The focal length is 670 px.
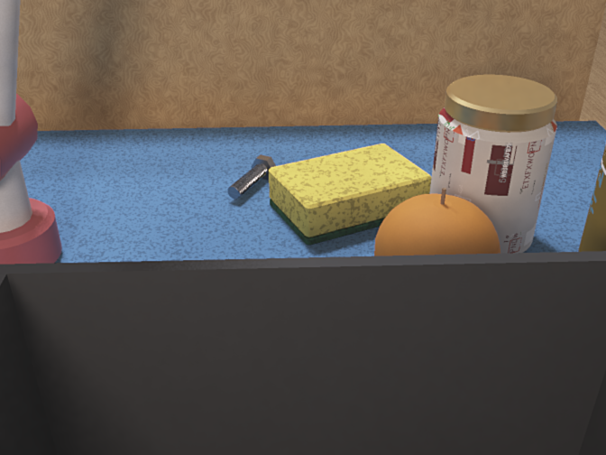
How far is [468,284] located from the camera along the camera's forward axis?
0.267 m

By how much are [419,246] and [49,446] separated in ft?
0.719

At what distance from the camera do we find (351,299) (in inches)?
10.57

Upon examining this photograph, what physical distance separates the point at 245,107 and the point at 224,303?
1.623ft

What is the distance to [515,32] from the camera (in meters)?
0.704

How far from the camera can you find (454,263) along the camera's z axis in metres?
0.262

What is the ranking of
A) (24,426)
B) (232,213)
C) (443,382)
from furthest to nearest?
(232,213), (443,382), (24,426)

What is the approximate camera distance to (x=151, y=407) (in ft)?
0.969

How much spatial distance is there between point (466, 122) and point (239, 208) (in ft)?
0.649

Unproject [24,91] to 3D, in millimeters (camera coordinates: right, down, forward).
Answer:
(-298, -146, 712)

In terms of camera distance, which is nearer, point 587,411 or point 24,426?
point 24,426

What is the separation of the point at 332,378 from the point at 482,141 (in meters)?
0.207

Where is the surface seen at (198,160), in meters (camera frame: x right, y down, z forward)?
(-0.096, -0.062, 0.615)

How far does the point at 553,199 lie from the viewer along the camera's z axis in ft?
1.816

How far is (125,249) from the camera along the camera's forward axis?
0.487 meters

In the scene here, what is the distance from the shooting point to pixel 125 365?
0.924 ft

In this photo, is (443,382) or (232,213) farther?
(232,213)
